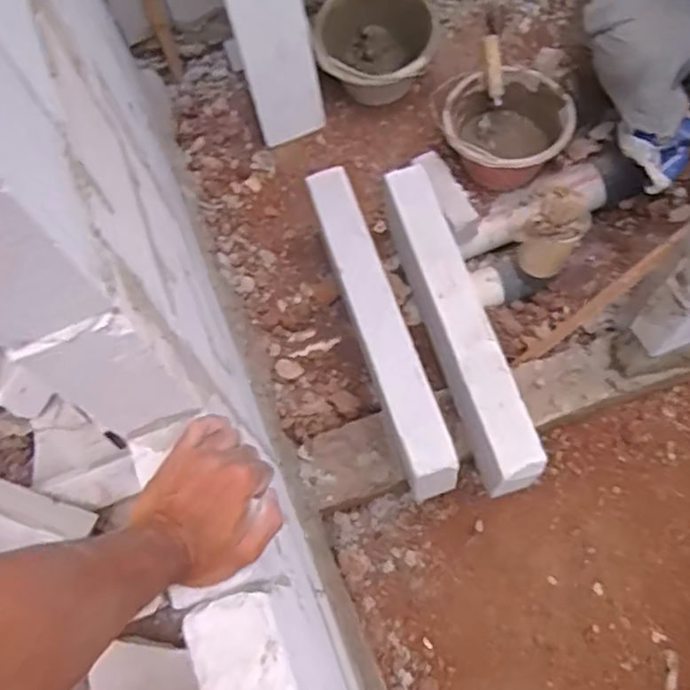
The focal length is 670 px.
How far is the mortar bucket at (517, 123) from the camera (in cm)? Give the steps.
Edges: (435, 115), (577, 115)
Actual span ≈ 28.7 cm
Apparent span = 577 - 435 = 142 px
Depth = focal length · actual span / apparent span = 670 · 28.7 / 142 = 135.4 cm
